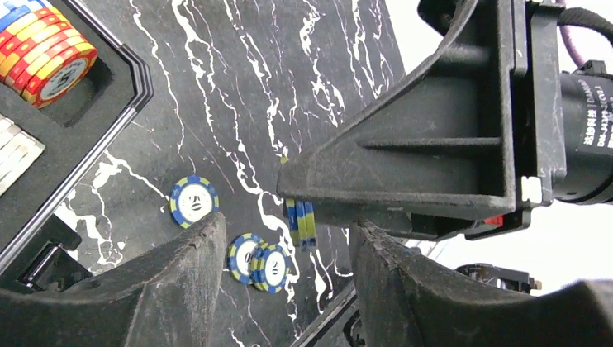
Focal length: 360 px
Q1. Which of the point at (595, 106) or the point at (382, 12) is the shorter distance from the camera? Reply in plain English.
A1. Between the point at (595, 106) and the point at (382, 12), the one closer to the camera is the point at (595, 106).

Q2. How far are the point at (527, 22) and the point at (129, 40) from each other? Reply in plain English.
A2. As the crow flies, the point at (527, 22) to the point at (129, 40) is 22.9 cm.

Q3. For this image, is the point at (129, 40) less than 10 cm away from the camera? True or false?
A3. False

